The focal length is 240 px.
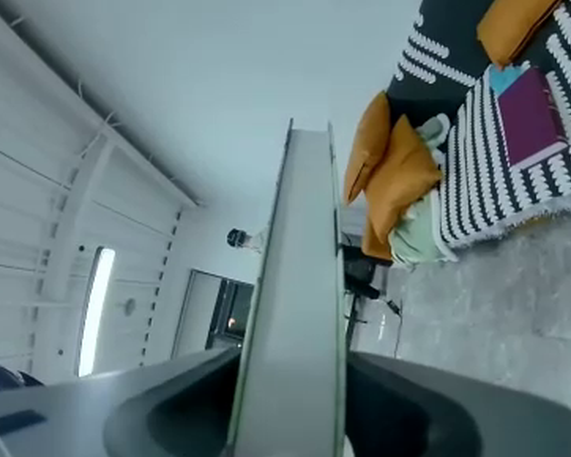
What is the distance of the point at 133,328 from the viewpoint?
2.848 metres

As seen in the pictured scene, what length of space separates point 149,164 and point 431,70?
101.27 inches

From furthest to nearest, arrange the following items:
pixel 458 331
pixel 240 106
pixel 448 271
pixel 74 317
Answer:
pixel 74 317
pixel 240 106
pixel 448 271
pixel 458 331

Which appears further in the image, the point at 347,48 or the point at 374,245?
the point at 374,245

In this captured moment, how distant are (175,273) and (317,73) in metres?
3.371

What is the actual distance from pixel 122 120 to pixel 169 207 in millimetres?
1663

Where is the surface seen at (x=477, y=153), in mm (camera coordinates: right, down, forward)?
(643, -261, 659)

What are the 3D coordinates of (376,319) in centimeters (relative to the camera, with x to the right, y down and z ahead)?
(99.0, 98.7, 239.5)

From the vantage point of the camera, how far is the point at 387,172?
40.84 inches

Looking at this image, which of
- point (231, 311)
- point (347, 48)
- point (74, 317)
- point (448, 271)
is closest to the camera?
point (347, 48)

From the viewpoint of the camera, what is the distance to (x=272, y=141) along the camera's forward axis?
1.745 m

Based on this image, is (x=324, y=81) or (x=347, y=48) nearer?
(x=347, y=48)

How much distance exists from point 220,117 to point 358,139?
1056mm

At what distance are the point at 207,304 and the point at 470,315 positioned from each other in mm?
3488

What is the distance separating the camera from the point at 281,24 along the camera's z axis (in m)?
0.853

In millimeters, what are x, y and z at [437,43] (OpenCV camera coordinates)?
(536, -672, 648)

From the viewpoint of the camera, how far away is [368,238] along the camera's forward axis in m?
1.444

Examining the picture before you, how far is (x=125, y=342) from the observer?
2686mm

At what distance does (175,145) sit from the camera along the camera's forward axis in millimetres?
2124

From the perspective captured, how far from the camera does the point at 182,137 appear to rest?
6.446 feet

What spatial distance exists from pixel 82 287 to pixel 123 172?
1256 millimetres

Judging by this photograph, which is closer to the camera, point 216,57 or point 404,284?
point 216,57

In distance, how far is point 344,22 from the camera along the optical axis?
774 mm
